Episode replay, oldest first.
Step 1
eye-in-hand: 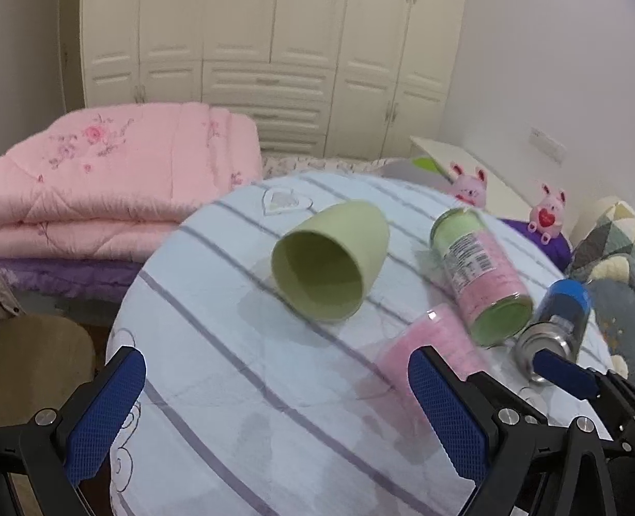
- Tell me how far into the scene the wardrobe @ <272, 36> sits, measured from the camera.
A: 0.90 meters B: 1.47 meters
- B
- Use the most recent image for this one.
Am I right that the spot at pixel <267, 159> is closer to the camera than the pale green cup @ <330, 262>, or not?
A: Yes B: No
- B
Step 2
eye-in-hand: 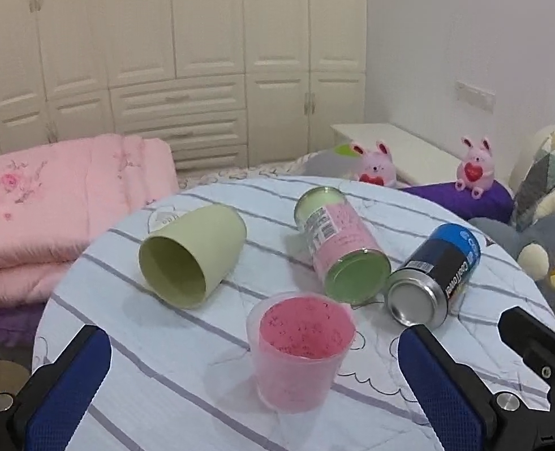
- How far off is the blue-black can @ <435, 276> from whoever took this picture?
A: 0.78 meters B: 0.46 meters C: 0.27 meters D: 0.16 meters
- C
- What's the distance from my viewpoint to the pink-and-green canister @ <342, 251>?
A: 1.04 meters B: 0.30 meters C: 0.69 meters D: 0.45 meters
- B
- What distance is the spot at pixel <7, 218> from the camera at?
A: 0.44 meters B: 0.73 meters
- B
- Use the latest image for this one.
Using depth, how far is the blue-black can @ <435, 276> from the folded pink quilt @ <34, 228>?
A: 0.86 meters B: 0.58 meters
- A
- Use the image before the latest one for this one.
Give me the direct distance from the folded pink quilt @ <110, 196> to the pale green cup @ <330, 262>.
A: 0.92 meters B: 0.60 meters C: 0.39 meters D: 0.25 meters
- B
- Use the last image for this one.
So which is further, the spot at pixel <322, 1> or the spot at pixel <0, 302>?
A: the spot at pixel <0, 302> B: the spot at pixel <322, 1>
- B
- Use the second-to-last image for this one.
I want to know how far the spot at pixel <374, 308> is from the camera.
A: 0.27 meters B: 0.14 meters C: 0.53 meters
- A
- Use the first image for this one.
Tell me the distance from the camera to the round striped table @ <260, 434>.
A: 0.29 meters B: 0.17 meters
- B
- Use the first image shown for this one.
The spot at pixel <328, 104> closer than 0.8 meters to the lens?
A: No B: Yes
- A
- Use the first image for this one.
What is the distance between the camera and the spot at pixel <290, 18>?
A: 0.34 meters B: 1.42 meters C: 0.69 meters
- B
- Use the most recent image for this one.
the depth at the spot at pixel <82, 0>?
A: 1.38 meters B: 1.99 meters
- A
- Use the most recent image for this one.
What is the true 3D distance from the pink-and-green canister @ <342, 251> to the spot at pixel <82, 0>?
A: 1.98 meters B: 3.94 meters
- A
